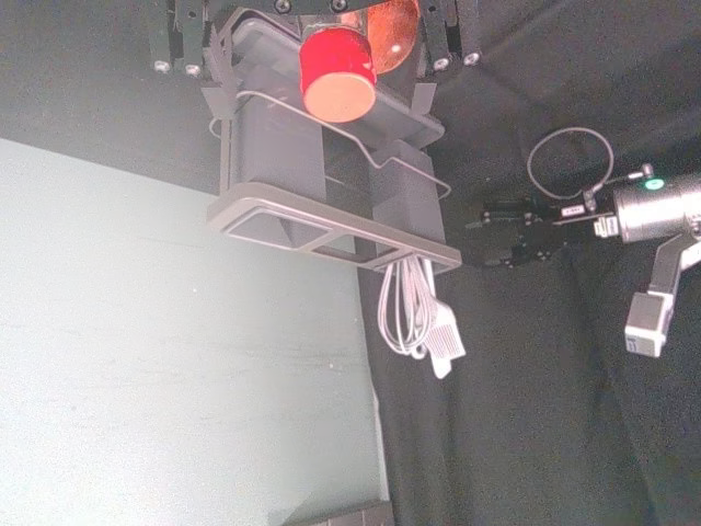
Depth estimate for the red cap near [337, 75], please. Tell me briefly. 15.4 cm, roughly.
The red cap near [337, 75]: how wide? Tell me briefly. I'd say 2.9 cm.
